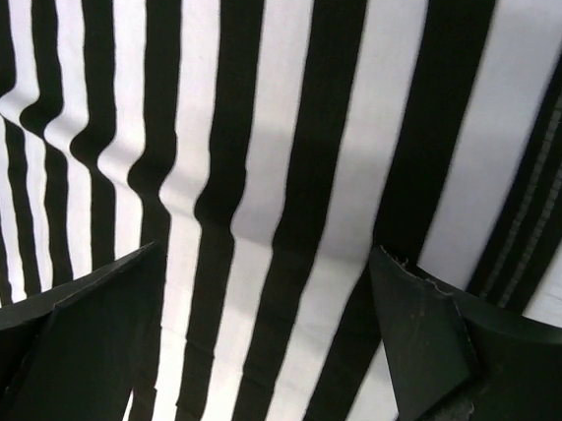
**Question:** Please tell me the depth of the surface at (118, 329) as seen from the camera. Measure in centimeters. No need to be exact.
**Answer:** 11

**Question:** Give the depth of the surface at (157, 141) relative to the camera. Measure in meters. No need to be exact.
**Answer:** 0.19

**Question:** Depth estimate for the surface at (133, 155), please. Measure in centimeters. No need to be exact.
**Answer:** 20

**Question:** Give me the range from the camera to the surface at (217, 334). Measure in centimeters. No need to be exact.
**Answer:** 21

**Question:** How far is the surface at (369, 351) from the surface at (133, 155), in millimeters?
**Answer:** 149

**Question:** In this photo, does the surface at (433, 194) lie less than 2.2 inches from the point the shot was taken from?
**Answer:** no

